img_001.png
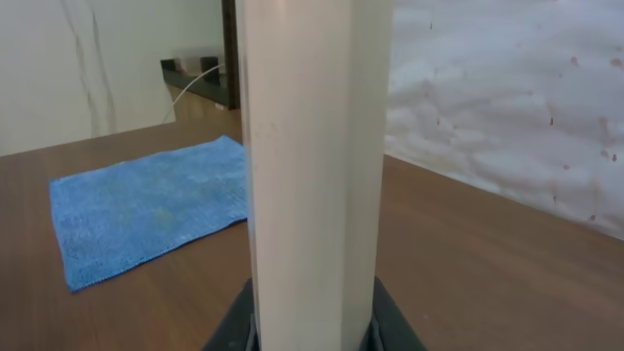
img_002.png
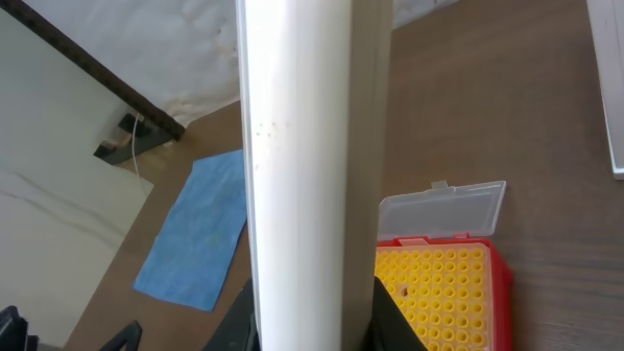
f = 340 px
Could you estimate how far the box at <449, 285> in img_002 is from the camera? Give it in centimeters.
23.9 cm
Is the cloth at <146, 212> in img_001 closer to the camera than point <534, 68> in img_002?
no
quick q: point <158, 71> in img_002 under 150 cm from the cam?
yes
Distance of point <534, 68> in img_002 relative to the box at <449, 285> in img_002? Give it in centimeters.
26.5 cm
